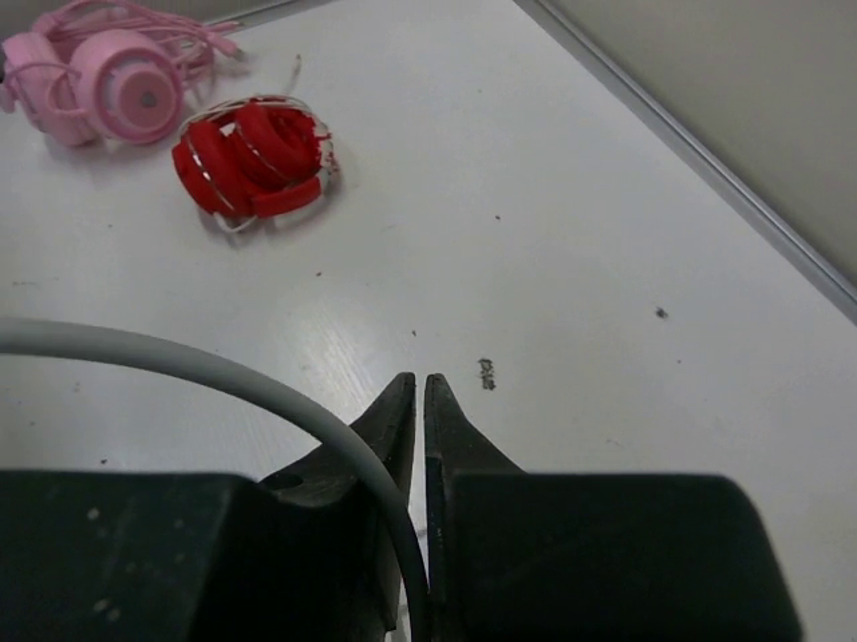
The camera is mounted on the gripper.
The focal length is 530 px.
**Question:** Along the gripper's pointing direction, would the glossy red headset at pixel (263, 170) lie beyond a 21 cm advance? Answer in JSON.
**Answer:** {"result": true}

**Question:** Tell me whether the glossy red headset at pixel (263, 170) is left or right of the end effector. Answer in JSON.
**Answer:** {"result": "left"}

